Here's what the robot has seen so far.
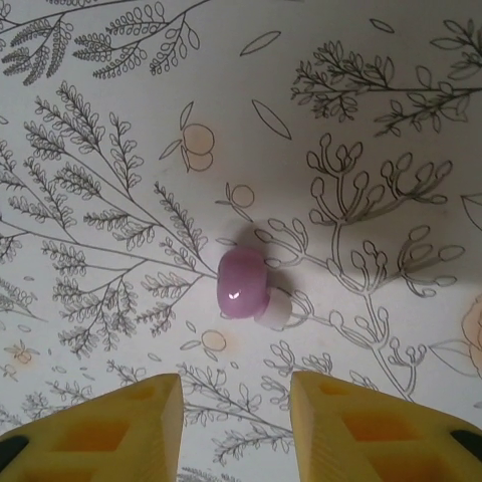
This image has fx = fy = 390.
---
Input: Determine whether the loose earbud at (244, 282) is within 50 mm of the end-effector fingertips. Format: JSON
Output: {"answer": true}
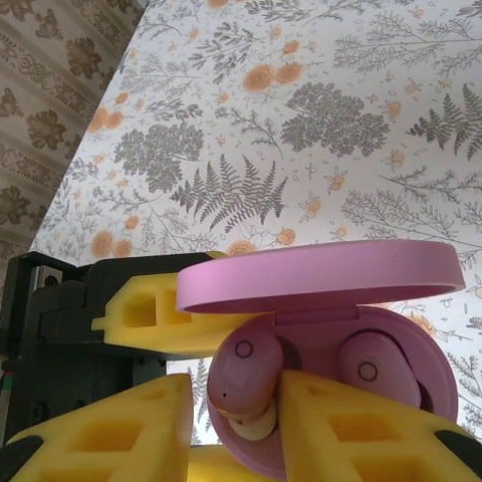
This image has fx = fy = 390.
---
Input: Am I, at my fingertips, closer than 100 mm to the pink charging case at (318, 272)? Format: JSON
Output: {"answer": true}
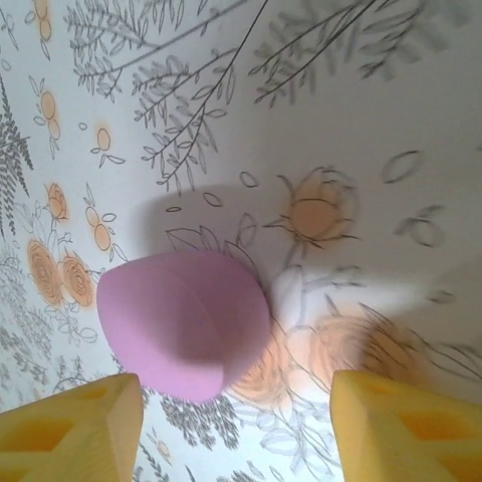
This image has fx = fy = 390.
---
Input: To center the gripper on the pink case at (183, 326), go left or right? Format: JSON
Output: {"answer": "left"}
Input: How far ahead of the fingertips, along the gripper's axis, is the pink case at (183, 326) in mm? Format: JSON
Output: {"answer_mm": 9}
